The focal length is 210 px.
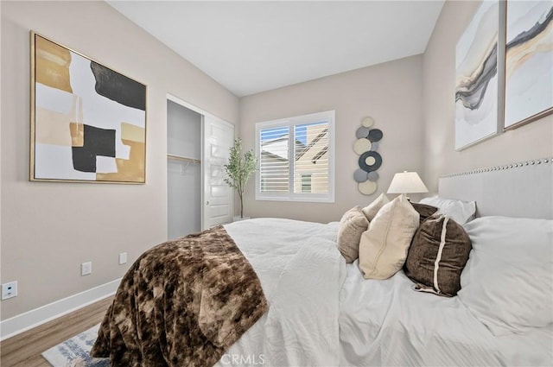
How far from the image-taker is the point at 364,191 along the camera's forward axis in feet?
10.6

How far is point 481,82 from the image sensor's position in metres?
1.42

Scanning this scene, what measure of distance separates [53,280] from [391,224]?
2635mm

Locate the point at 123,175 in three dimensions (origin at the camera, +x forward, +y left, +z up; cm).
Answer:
(226, 164, 8)

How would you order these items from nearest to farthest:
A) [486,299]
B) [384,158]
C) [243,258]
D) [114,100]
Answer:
1. [486,299]
2. [243,258]
3. [114,100]
4. [384,158]

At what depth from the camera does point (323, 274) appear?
0.99 metres

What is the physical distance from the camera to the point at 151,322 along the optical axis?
1.03 meters

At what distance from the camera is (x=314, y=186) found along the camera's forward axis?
3.62 m

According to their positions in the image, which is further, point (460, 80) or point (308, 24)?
point (308, 24)

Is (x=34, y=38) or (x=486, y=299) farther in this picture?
(x=34, y=38)

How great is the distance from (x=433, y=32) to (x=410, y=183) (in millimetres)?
1829

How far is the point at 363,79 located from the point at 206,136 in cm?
263

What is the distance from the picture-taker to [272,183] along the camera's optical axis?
13.0 feet

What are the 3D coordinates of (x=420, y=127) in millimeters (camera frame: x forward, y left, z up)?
(2965, -2024, 790)

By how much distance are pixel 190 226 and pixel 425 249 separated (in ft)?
12.1

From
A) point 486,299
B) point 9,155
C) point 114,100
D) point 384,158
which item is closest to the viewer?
point 486,299

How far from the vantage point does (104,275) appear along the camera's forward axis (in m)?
2.12

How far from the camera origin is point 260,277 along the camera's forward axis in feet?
3.33

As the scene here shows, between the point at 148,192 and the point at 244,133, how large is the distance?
2170 millimetres

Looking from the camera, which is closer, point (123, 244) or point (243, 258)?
point (243, 258)

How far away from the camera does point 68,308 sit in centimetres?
185

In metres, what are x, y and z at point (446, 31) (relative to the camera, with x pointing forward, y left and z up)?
(2.11, -1.70, 1.52)

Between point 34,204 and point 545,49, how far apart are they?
327 centimetres
